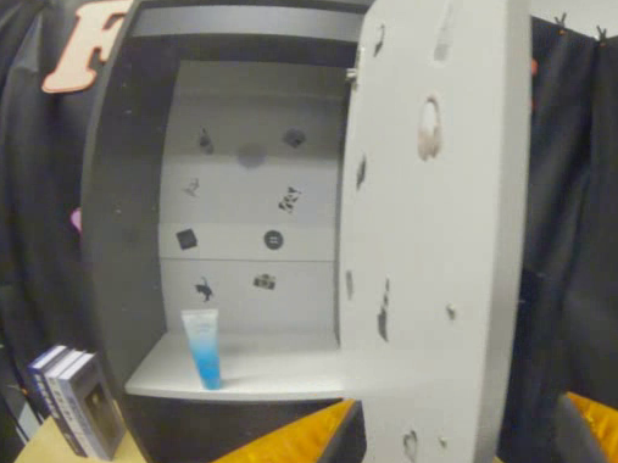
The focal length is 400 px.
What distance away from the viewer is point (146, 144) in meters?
0.69

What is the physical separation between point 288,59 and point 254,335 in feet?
1.98

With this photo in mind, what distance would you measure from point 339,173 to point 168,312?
18.62 inches

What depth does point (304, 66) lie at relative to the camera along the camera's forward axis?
79.2 centimetres

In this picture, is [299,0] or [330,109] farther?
[330,109]

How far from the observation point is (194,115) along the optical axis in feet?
2.57

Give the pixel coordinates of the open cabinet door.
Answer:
(435, 257)

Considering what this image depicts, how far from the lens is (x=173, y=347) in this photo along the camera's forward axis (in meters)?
0.70

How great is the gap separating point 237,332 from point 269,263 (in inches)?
6.77

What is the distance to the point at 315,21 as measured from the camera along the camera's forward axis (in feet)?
1.78

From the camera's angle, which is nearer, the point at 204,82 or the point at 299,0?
the point at 299,0

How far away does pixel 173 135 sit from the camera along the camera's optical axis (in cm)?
78.1

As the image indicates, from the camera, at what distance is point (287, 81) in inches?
31.17

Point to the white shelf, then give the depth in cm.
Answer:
(259,375), 59.6 cm

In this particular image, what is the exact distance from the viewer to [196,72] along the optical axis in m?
0.78

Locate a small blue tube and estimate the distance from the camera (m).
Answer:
(204, 349), 0.546 m

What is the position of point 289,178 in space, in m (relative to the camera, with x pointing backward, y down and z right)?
(-0.794, -0.118, -0.043)

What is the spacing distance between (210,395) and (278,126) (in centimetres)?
57.1

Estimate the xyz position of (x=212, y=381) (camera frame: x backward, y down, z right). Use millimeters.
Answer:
(-545, 242, -159)
